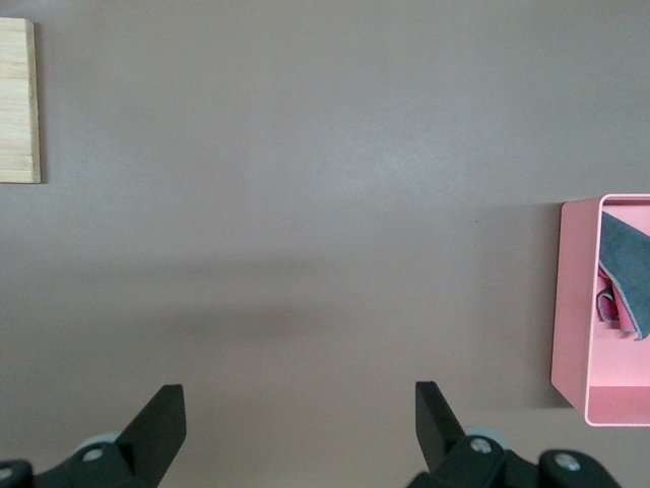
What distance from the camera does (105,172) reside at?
0.605 meters

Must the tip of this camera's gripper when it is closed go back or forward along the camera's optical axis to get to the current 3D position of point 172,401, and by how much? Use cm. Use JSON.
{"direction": "back", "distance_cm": 2.5}

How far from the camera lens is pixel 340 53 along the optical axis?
1.924ft

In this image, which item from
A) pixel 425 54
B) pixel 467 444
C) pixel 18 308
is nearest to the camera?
pixel 467 444

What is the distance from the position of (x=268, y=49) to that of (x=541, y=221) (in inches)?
19.51

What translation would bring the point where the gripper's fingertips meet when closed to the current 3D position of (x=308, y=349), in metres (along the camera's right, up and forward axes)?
(-0.020, -0.107, 0.469)

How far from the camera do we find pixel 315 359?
2.081 feet

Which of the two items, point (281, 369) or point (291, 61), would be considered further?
point (281, 369)

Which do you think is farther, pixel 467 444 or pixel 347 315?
pixel 347 315

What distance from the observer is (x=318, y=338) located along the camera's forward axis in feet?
2.070

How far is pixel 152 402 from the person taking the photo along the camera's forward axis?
0.440 ft

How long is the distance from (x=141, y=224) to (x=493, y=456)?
618 mm

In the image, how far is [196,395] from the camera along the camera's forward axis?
0.640 metres

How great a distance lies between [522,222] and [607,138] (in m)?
0.180

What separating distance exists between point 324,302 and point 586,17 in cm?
58.1

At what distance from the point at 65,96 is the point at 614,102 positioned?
83.7cm

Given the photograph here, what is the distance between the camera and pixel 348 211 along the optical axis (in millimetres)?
611

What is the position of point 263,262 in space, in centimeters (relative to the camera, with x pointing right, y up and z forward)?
(-10.1, -2.7, 61.9)

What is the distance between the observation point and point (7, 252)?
0.614 metres

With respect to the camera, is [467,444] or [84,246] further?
[84,246]

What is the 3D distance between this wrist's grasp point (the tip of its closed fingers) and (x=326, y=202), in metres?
0.463

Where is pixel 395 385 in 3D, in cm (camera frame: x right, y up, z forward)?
(11.1, -22.8, 63.9)

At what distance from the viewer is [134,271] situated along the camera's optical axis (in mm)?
620

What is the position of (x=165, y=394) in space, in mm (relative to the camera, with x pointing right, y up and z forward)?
(-57, -52, 137)

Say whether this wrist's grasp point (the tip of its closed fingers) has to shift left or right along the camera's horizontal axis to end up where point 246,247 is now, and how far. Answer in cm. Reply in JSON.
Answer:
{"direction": "left", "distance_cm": 11.6}

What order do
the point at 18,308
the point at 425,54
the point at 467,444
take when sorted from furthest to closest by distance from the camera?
the point at 18,308
the point at 425,54
the point at 467,444

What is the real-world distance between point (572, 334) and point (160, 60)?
73.9 cm
